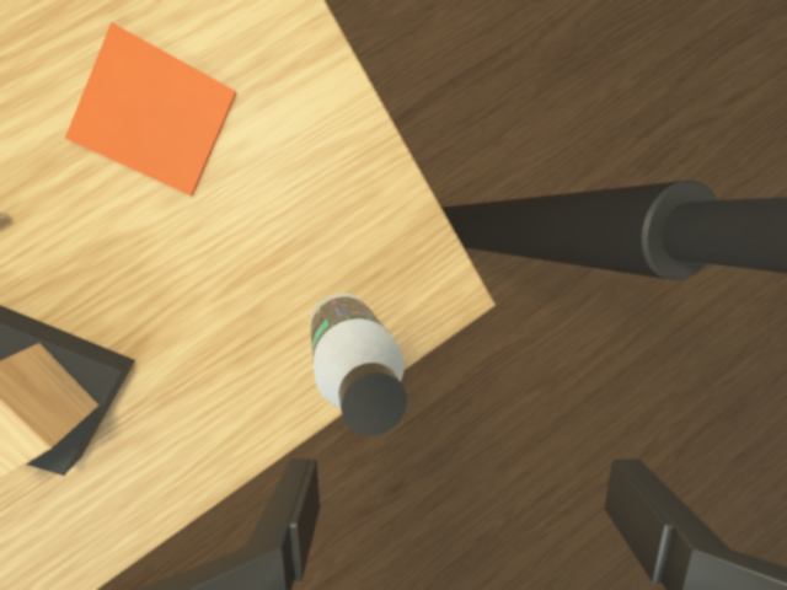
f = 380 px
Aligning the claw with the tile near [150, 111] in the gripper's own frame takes 6.9 in left and 5.0 in up.
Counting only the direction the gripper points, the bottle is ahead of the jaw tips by 3.2 in.
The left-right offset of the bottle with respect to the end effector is 1.5 in left.
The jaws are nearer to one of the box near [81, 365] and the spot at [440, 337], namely the spot at [440, 337].
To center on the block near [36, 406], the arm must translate left.
